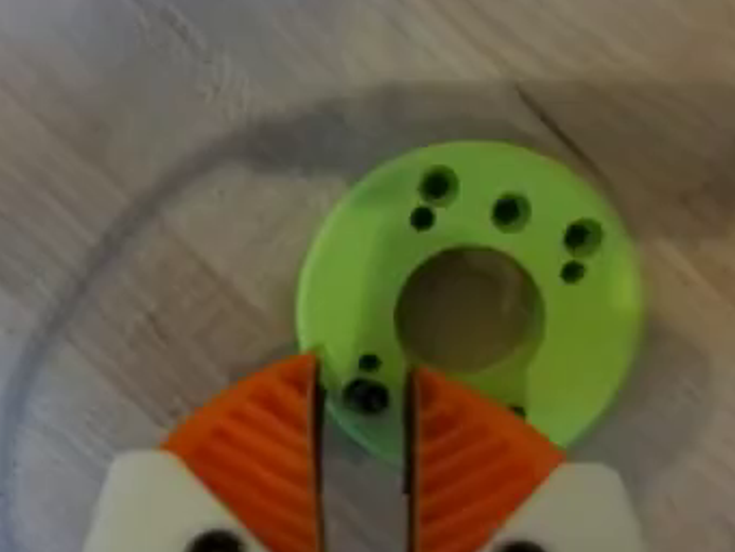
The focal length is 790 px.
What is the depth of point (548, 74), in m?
0.207
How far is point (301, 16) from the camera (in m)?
0.206
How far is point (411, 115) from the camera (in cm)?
21.0
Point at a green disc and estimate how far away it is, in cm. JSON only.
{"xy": [474, 200], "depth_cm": 19.6}
